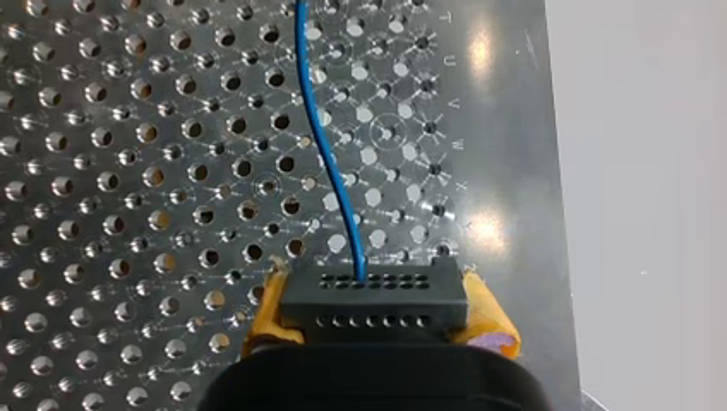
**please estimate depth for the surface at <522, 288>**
around 25.4 cm

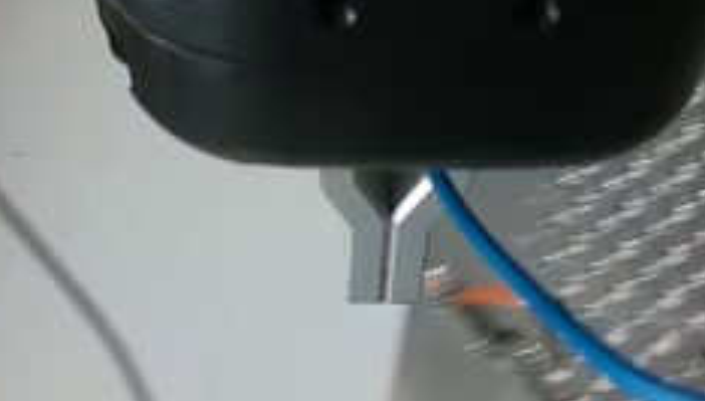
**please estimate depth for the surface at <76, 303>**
around 48.6 cm

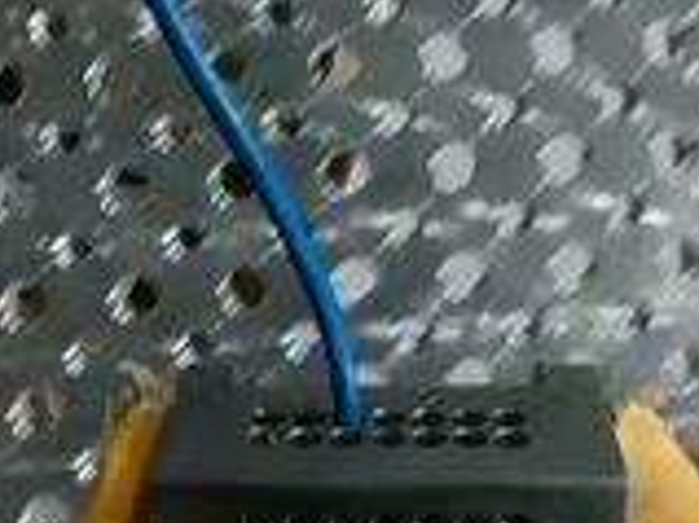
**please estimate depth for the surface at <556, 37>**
around 23.6 cm

